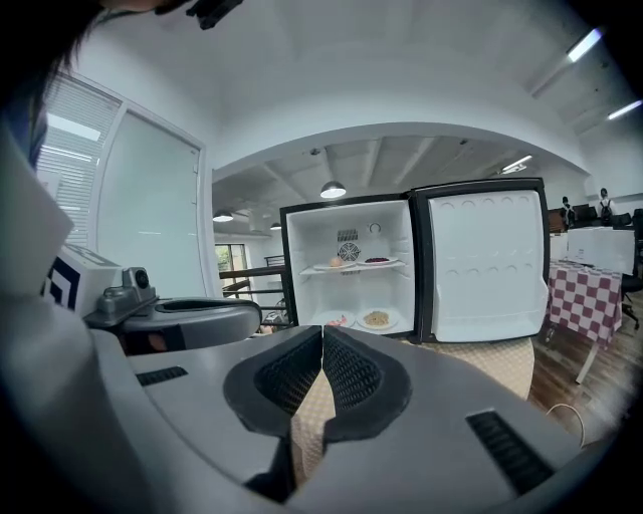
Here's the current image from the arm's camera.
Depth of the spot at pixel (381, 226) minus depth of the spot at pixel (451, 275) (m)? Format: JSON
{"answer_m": 0.286}

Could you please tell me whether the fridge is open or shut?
It is open.

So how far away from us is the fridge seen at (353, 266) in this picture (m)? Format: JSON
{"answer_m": 0.498}

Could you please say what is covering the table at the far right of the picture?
It is a checkered tablecloth.

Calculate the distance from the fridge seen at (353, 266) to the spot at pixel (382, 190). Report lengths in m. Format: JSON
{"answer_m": 4.823}

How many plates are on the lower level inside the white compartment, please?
There are two plates on the lower level.

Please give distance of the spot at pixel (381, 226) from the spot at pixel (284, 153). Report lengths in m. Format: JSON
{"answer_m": 1.365}

